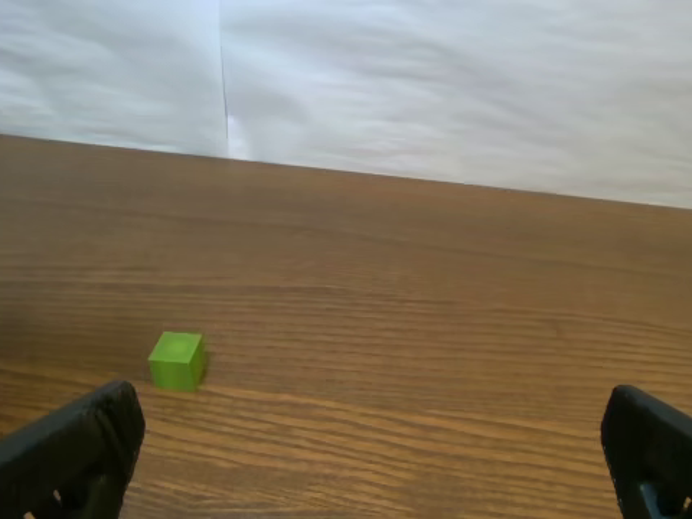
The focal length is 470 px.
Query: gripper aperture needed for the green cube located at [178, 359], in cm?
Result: 3.5
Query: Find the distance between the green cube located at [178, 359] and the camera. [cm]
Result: 30.0
